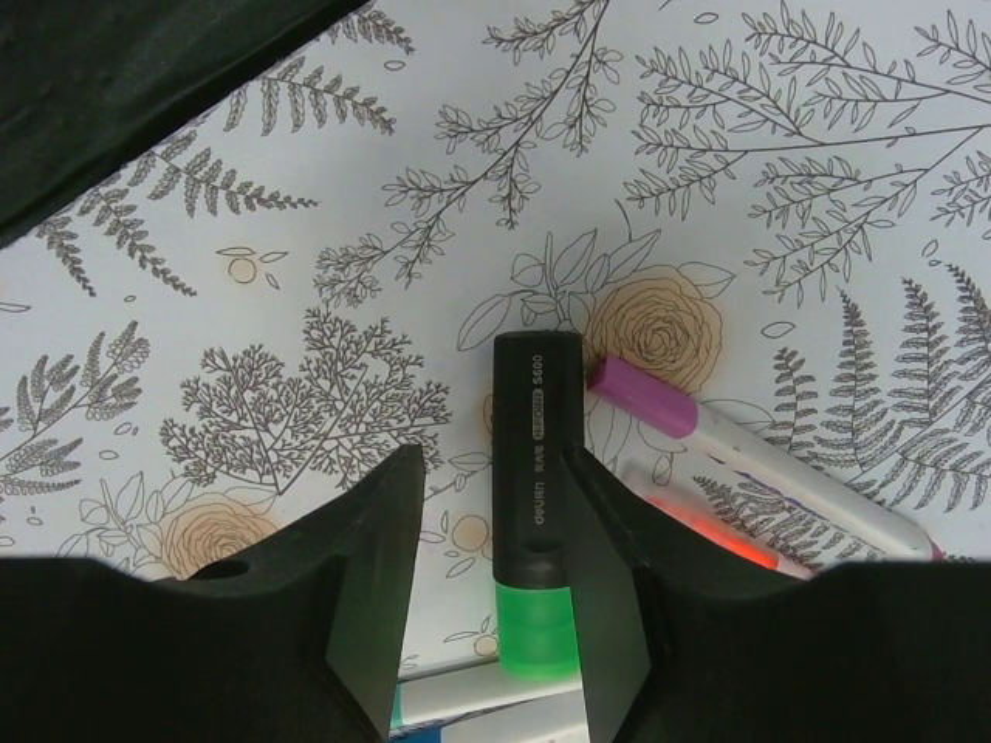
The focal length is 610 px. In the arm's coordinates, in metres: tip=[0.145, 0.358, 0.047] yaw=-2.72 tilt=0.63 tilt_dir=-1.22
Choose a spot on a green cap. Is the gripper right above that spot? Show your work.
Green cap: pixel (538, 643)
Where the gripper would land: (488, 429)
Error right in the picture ≈ 0.015 m
Error up in the picture ≈ -0.065 m
Picture right, in the arm's axes = (cos(yaw), sin(yaw)) = (cos(-2.72), sin(-2.72)) = (-0.912, -0.409)
Picture up, in the arm's axes = (-sin(yaw), cos(yaw)) = (0.409, -0.912)
Move = error right · picture right + error up · picture up = 0.015 · (-0.912, -0.409) + (-0.065) · (0.409, -0.912) = (-0.040, 0.053) m
New position = tip + move = (0.145, 0.358) + (-0.040, 0.053) = (0.105, 0.411) m
Distance to move = √((-0.040)² + 0.053²) = 0.066 m
Lined up (within 0.02 m)? 0.066 ≥ 0.02, so no
